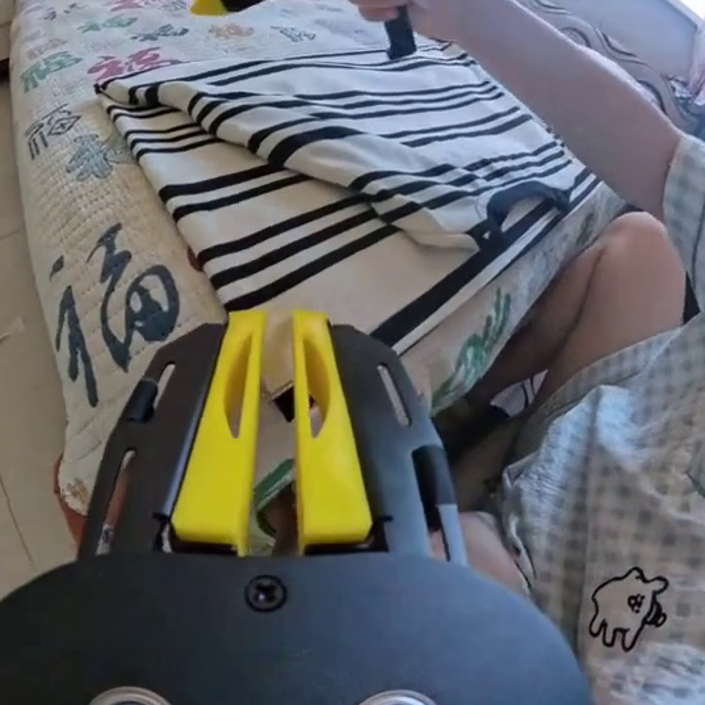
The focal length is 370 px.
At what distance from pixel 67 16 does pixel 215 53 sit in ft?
1.478

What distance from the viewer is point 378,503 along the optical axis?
7.1 cm

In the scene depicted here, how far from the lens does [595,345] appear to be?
449mm

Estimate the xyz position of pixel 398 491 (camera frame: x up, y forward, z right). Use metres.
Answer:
(-0.028, 0.073, 0.010)

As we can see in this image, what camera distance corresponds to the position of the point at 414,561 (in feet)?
0.188

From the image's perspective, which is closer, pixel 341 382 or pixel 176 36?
pixel 341 382

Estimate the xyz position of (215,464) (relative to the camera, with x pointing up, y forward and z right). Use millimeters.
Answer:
(-24, 72, -28)

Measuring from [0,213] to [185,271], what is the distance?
3.220 ft

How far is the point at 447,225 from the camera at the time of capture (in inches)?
10.06

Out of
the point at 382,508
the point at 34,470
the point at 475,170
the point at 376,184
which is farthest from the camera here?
the point at 34,470

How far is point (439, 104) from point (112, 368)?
18.40 inches

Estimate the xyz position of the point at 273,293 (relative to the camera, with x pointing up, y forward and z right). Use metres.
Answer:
(0.032, 0.193, -0.042)

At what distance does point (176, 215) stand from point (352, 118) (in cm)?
22.3

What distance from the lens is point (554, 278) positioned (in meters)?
0.510

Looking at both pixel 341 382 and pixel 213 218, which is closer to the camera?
pixel 341 382

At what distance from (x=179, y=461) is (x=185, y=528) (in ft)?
0.049

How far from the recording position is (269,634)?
4.4 cm

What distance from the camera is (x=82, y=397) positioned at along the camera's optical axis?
0.583ft

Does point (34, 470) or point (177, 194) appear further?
point (34, 470)

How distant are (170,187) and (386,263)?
0.499 feet

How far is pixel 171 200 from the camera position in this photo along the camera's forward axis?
197 millimetres

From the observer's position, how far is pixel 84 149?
0.223 meters

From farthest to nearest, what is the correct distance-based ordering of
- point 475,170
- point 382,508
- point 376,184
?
point 475,170 > point 376,184 > point 382,508
